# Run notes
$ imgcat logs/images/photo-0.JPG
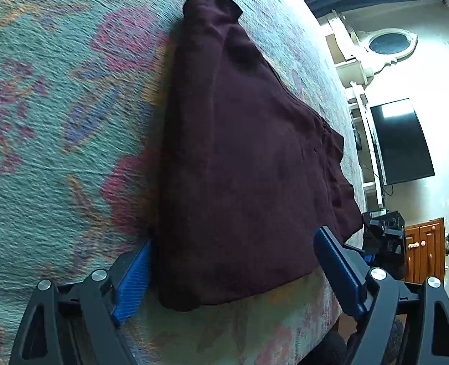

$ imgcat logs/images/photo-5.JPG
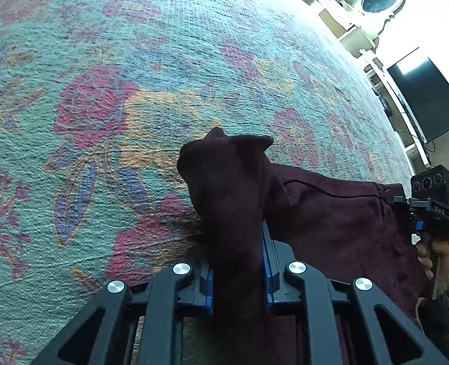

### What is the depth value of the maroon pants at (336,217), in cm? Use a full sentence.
The picture puts the maroon pants at (336,217) at a depth of 18.2 cm.

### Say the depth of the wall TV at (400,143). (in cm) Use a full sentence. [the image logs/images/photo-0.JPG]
The depth of the wall TV at (400,143) is 155.9 cm.

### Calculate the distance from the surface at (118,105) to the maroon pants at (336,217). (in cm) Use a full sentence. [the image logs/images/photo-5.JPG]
The real-world distance between the surface at (118,105) and the maroon pants at (336,217) is approximately 20.0 cm.

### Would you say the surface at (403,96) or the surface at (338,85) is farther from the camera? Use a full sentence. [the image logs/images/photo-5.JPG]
Of the surface at (403,96) and the surface at (338,85), the more remote from the camera is the surface at (403,96).

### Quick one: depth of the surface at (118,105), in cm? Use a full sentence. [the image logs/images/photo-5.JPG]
The surface at (118,105) lies at roughly 12.1 cm from the camera.

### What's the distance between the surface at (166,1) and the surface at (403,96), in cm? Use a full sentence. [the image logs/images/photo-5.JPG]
The estimated distance from the surface at (403,96) to the surface at (166,1) is 216.0 cm.

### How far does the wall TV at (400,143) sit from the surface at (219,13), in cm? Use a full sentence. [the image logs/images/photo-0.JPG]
Going straight from the surface at (219,13) to the wall TV at (400,143) covers 219.6 cm.

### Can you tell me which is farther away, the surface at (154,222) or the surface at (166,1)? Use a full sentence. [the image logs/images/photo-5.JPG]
Of the surface at (154,222) and the surface at (166,1), the one with the larger depth is the surface at (166,1).

